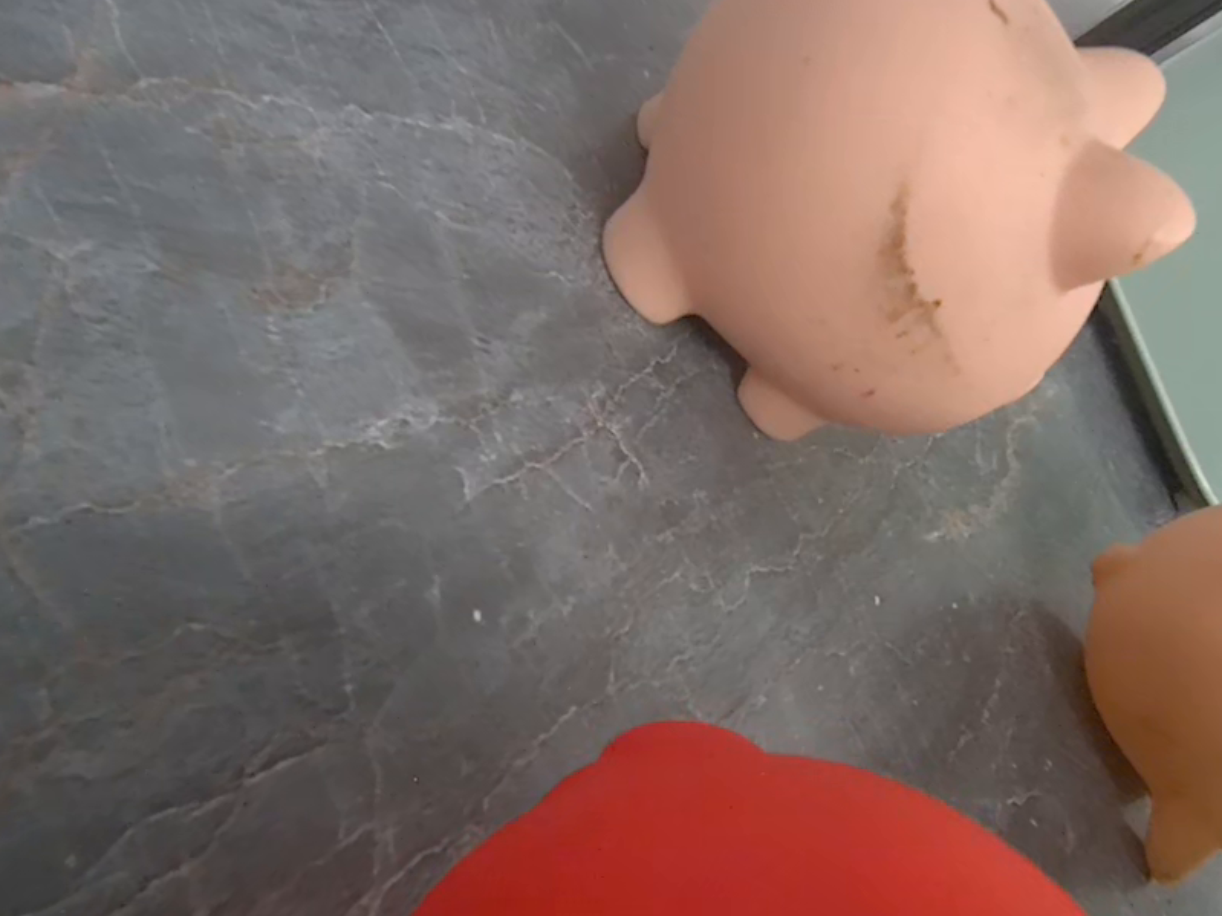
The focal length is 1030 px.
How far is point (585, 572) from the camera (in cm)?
20.4
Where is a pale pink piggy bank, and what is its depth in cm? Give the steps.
Position in the image: (889, 204)
Edges: (688, 42), (1074, 335)
Span in pixels = sqrt((1074 - 688)^2 + (335 - 42)^2) = 485 px
Real span ≈ 10.5 cm
Distance from the camera = focal length * real span / span in pixels = 1030 * 10.5 / 485 = 22.3 cm
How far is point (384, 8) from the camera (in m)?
0.214
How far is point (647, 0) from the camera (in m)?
0.302
